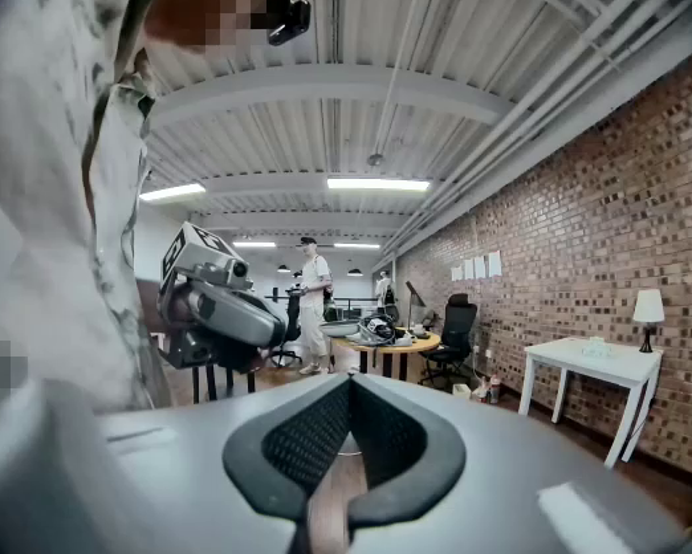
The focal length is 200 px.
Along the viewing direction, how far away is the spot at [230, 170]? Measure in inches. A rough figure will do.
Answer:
94 inches
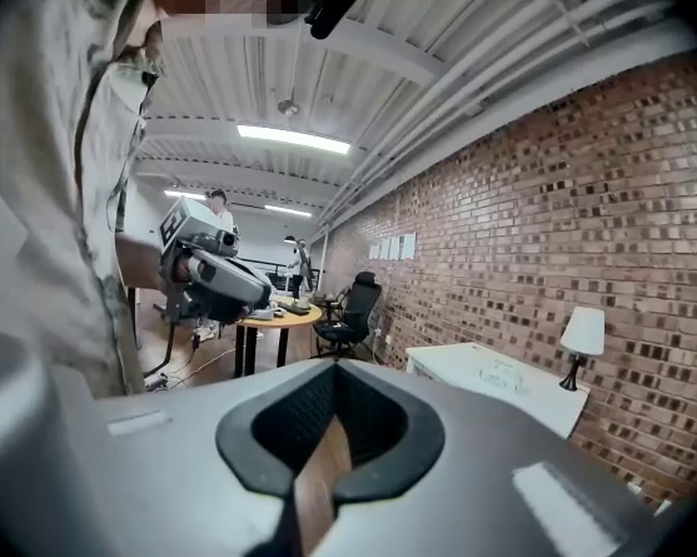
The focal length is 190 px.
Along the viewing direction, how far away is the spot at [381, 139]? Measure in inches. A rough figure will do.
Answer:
76 inches
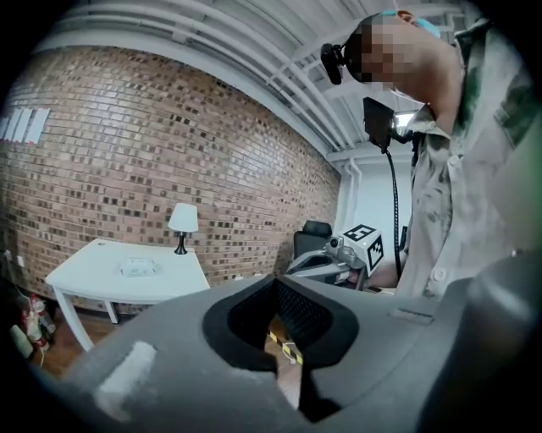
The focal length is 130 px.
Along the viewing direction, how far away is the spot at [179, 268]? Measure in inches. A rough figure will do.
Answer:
21 inches
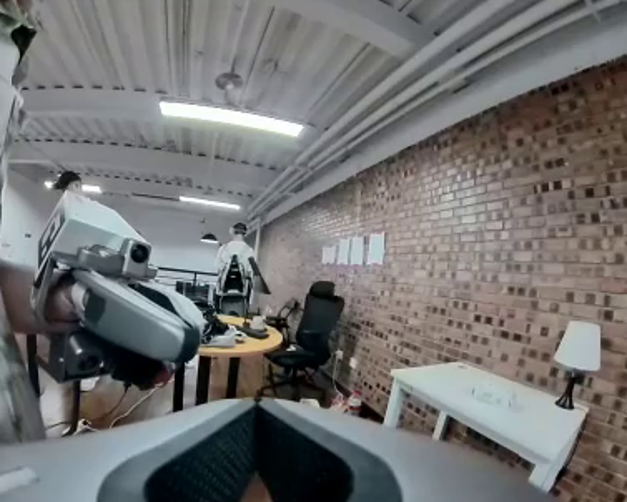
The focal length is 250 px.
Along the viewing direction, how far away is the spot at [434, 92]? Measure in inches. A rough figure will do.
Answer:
55 inches
